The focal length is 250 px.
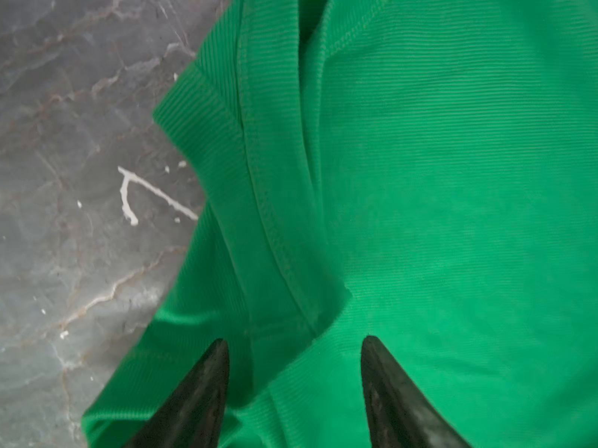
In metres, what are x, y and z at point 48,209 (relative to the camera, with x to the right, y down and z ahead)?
(-0.118, -0.006, 0.116)

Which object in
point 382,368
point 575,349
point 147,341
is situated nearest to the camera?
point 382,368

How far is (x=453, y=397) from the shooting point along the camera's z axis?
5.83 inches

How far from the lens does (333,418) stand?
0.135 m

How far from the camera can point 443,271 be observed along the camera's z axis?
0.131 metres

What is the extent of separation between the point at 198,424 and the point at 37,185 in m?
0.124

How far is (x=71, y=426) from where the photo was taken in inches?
5.47

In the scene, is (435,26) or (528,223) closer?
(435,26)

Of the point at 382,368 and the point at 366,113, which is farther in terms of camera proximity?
the point at 366,113

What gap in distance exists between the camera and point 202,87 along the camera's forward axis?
0.324 feet

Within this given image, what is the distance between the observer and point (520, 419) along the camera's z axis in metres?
0.156

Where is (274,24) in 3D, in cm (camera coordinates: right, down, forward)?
(-0.9, -7.2, 9.4)

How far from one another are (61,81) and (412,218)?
0.556 ft

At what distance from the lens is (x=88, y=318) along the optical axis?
128 millimetres

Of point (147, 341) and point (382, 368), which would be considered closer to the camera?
point (382, 368)

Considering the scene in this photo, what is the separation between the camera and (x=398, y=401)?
0.064 m

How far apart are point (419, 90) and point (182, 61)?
106 mm

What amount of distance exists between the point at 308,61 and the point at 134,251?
4.57 inches

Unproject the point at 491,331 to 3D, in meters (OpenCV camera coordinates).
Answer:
(0.105, 0.055, 0.141)

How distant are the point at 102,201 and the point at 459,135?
0.171m

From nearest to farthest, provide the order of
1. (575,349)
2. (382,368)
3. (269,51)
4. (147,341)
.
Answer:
(382,368) < (269,51) < (147,341) < (575,349)

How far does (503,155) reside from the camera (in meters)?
0.122

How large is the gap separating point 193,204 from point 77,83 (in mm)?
68
